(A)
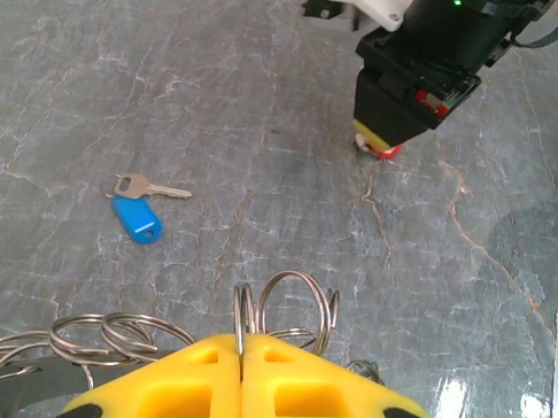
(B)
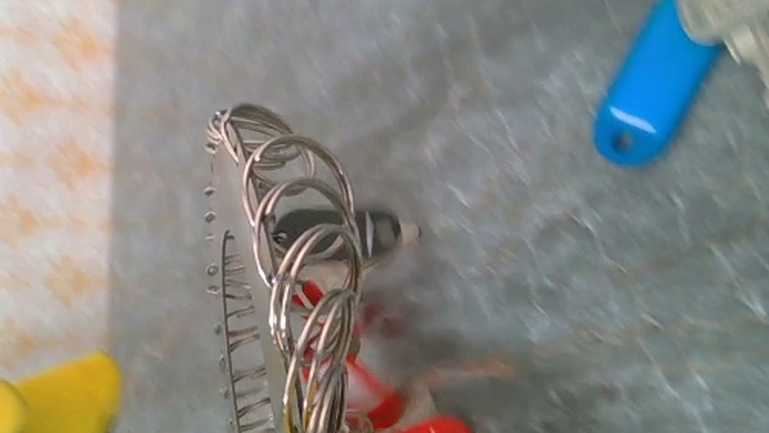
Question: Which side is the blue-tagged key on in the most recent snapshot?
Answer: Right

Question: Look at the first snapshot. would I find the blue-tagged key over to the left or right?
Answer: Left

